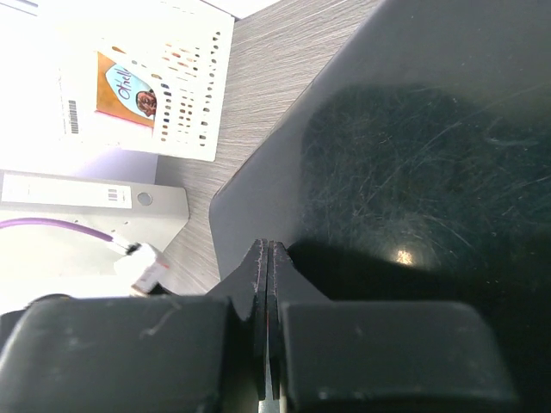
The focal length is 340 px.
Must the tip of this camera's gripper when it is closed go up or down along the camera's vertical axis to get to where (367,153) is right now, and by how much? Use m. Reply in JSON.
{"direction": "up", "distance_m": 0.038}

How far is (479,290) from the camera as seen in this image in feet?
0.303

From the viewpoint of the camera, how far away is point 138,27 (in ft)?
1.895

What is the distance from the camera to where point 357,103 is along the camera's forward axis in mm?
132

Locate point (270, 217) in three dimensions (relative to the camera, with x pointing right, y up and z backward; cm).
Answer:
(-0.3, -0.6, -17.0)

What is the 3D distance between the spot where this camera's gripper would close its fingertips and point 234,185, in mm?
64

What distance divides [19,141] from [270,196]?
79.4cm

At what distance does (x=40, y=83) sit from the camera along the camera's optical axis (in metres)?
0.725

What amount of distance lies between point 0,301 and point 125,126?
509 mm

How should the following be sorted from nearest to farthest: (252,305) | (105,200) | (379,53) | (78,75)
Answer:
(252,305) → (379,53) → (78,75) → (105,200)

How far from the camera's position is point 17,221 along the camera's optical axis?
0.531 m

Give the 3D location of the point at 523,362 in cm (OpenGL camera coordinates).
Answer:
(6.2, -3.9, -8.3)

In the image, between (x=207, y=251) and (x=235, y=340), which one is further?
(x=207, y=251)

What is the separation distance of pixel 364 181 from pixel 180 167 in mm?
687

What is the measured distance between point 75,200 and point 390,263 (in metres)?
0.598

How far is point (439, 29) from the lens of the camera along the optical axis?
10.7 cm

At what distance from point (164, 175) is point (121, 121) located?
0.248 meters

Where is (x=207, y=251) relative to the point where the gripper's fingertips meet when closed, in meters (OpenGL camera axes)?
(-0.128, -0.067, -0.482)

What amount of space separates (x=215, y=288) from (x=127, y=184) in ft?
2.021

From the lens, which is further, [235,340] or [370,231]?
[370,231]

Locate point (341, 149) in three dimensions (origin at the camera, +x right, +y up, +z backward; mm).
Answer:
(26, 23, -136)

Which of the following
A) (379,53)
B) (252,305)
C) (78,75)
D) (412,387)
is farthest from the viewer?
(78,75)

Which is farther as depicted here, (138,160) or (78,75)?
(138,160)

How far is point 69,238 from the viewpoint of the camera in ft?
2.087

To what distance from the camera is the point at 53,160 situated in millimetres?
767

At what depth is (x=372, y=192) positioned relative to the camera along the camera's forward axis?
12.3 cm

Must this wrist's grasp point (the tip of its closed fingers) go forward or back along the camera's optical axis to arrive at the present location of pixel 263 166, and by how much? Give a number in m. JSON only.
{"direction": "forward", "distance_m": 0.029}
